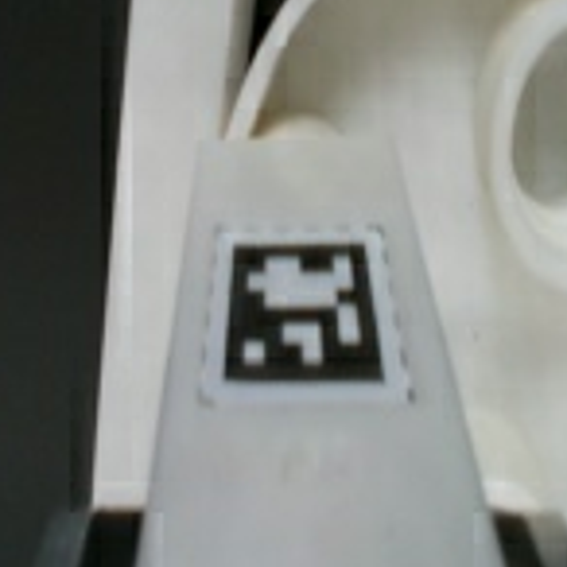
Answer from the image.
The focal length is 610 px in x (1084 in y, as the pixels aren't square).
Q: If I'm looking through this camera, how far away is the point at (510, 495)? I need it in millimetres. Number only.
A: 136
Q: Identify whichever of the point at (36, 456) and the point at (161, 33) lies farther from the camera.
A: point at (36, 456)
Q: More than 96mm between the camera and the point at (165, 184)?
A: yes
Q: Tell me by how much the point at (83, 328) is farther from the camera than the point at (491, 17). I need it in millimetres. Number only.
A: 27
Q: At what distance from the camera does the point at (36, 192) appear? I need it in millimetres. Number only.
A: 162
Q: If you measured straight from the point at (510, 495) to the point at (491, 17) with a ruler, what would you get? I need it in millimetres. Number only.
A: 60
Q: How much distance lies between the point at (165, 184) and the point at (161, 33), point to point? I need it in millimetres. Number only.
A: 18
